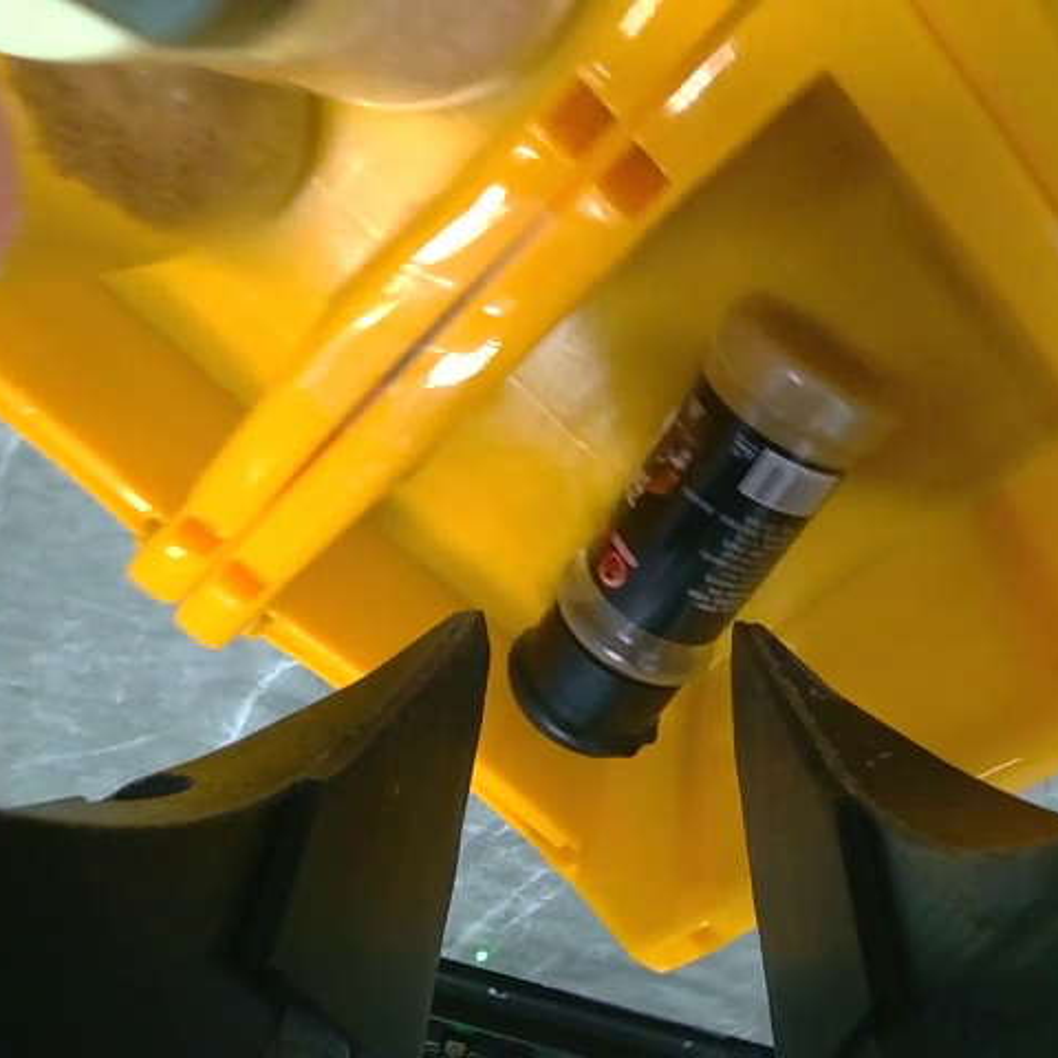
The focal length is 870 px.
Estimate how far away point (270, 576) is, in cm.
13.8
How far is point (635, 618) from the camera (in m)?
0.18
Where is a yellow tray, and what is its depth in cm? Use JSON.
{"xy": [360, 419], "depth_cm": 12.3}
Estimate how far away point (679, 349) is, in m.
0.19
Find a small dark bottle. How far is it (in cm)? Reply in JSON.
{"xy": [785, 408], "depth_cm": 15.8}
